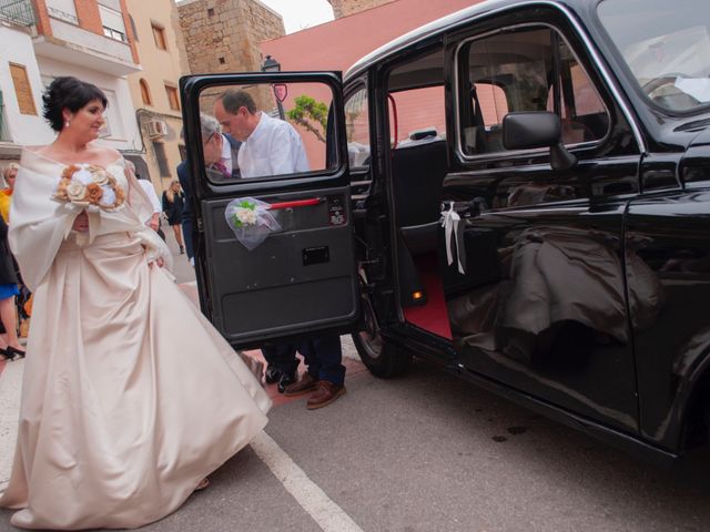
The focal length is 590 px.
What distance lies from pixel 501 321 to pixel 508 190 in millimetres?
590

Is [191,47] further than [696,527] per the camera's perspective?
Yes

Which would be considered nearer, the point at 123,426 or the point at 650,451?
the point at 650,451

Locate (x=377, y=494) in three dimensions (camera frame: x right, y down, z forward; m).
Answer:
(0.11, 1.09, 2.82)

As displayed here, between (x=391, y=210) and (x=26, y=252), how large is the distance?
2070 millimetres

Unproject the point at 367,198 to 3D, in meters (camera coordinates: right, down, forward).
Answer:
(0.08, -0.44, 3.92)

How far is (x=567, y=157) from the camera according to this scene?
2.31 meters

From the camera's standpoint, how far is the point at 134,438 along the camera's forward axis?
9.12 ft

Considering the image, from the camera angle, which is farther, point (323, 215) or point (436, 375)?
point (436, 375)

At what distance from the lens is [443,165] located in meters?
4.24

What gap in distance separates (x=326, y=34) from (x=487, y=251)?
54.6 ft

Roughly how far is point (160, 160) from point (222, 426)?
26467 mm

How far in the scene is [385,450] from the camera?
129 inches

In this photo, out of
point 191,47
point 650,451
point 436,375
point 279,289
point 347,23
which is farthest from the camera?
point 191,47

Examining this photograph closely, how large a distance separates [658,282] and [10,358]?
6.28 meters

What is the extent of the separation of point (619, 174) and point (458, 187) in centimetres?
93

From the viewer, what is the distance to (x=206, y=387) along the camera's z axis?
3.01m

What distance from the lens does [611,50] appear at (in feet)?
7.36

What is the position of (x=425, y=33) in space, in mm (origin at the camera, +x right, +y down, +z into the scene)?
(374, -1235, 3158)

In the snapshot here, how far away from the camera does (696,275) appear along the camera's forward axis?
5.99ft

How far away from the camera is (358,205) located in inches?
158

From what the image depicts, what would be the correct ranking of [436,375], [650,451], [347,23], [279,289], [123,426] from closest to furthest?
[650,451], [123,426], [279,289], [436,375], [347,23]

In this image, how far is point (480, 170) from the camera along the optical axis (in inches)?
112
